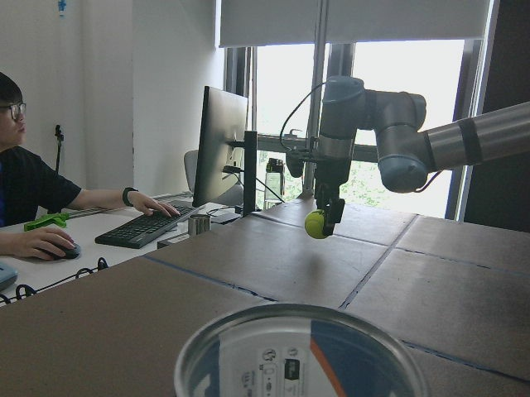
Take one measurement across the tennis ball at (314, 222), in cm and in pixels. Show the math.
Actual size ≈ 6.2 cm
Edges: (313, 211), (317, 238)
Apparent size = sqrt((317 - 313)^2 + (238 - 211)^2) = 27 px
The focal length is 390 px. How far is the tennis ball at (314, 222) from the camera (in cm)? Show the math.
Distance from the camera = focal length * actual size / apparent size = 390 * 6.2 / 27 = 89.6 cm
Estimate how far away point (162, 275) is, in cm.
67.6
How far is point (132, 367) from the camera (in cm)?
43.1
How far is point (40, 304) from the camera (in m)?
0.553
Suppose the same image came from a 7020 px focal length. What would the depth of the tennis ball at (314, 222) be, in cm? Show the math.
Distance from the camera = focal length * actual size / apparent size = 7020 * 6.2 / 27 = 1612.0 cm
